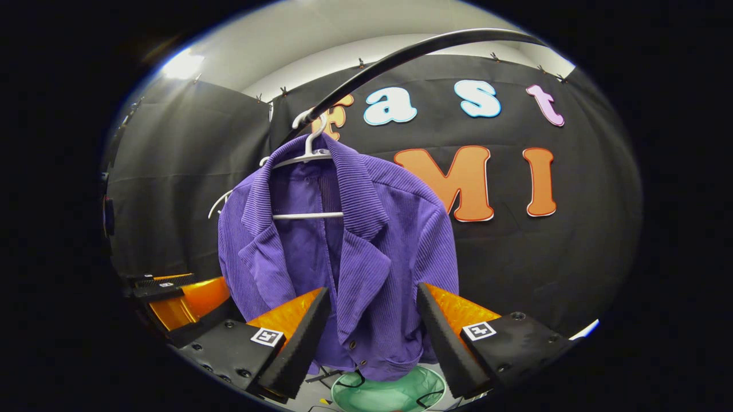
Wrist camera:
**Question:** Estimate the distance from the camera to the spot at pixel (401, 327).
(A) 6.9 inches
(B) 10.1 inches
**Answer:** (B)

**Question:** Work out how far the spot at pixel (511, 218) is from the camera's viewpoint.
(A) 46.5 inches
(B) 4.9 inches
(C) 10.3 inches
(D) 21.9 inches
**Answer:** (D)

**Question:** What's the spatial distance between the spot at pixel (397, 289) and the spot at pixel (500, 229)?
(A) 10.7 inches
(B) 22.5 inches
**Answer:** (B)

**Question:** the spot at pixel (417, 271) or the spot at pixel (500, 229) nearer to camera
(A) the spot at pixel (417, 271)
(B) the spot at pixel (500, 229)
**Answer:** (A)

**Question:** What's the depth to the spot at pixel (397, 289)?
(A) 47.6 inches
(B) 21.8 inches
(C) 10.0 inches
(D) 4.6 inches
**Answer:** (C)

